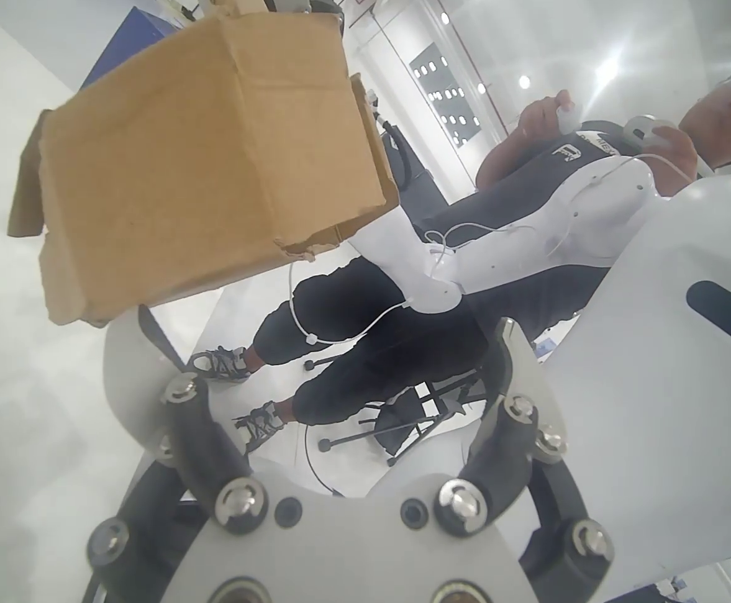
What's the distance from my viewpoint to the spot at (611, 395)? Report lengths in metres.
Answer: 0.256 m.
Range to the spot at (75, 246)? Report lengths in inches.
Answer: Estimated at 3.9 in.
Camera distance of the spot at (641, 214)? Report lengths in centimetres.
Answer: Somewhere near 35.0 cm.
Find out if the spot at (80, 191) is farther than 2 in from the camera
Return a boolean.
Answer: true
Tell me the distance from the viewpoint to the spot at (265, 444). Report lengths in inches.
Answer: 47.7 in, roughly.
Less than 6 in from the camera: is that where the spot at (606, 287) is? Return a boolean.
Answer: false
